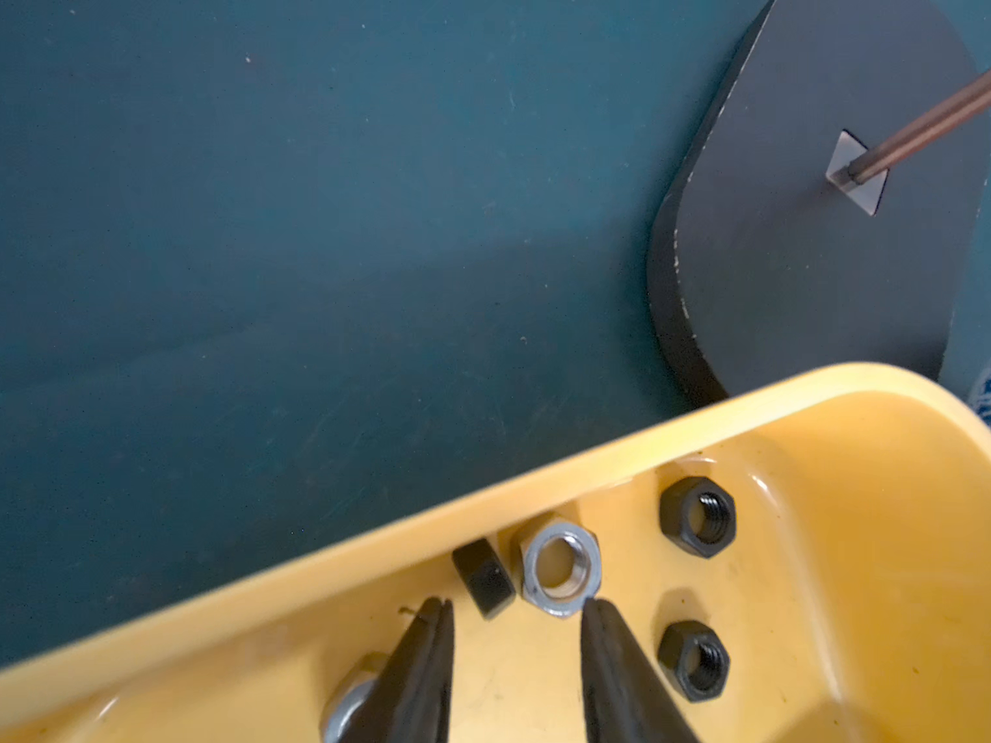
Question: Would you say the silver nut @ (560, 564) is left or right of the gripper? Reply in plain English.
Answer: The lateral correction needed for the silver nut @ (560, 564) is to the right.

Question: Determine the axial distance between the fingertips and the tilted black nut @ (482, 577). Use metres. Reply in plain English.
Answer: Counting only the direction the gripper points, the tilted black nut @ (482, 577) is ahead of the jaw tips by 0.02 m.

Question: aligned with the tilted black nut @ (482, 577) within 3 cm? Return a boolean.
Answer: True

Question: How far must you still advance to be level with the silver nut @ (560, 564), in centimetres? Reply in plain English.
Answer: The forward distance from the fingertips along the approach axis to the silver nut @ (560, 564) is 3 cm.

